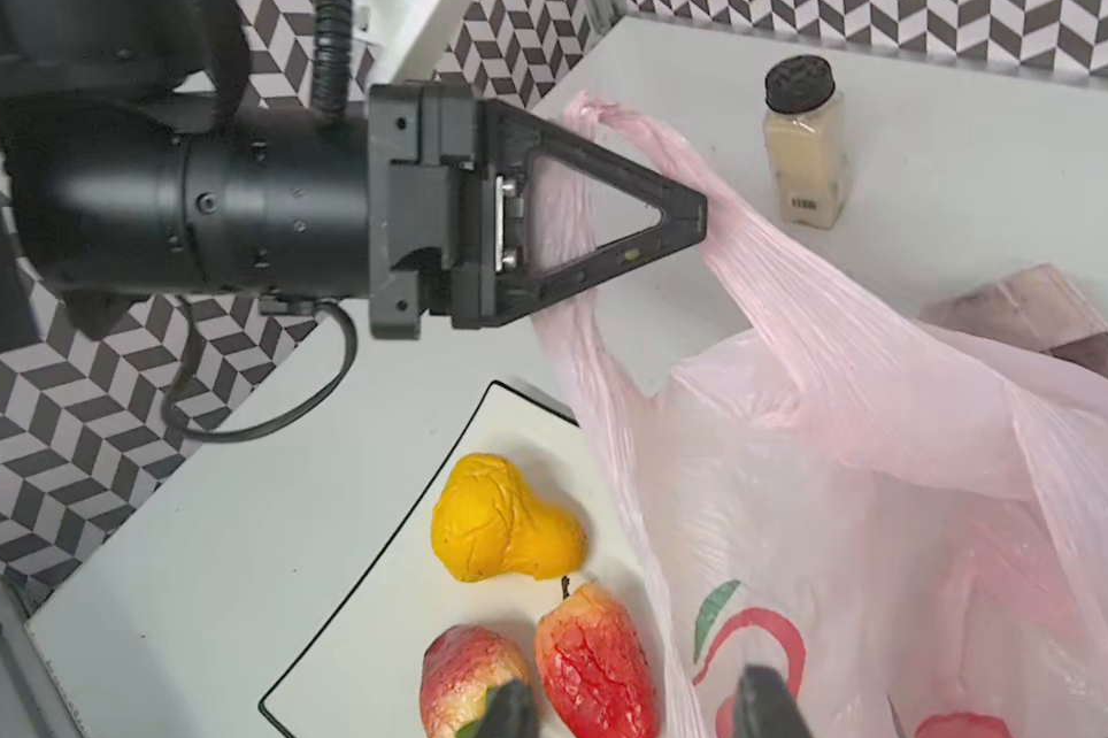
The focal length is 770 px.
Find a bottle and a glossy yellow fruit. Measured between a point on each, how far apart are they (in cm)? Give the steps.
Bottle: at (805, 125), depth ~ 48.1 cm
Glossy yellow fruit: at (499, 532), depth ~ 39.9 cm
Gap across the image ~ 27.9 cm
Depth gap = 48.1 - 39.9 = 8.2 cm
Total distance = sqrt(gap across the image**2 + depth gap**2) = sqrt(27.9**2 + 8.2**2) = 29.1 cm
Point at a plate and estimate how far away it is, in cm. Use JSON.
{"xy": [338, 705], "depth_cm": 42.0}
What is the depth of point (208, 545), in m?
0.519
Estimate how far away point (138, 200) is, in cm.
21.5
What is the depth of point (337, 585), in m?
0.470
